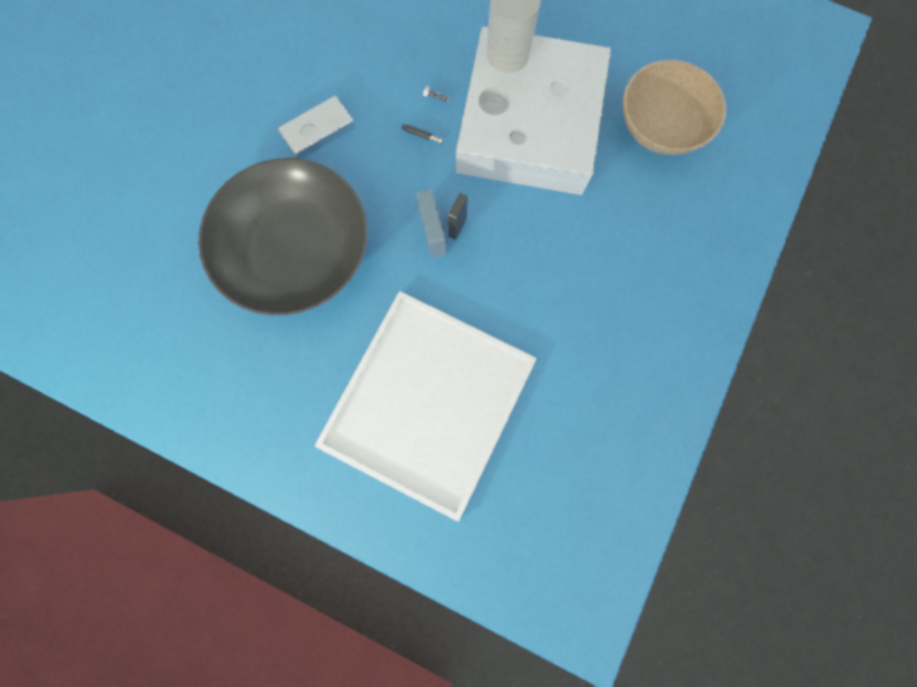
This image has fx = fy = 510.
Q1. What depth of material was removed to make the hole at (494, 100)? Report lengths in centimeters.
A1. 2.3

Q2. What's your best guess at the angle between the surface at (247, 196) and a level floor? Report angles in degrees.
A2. 43

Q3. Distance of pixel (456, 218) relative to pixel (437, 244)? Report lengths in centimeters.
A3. 3.3

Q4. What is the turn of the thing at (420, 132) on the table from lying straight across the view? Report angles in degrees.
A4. 22

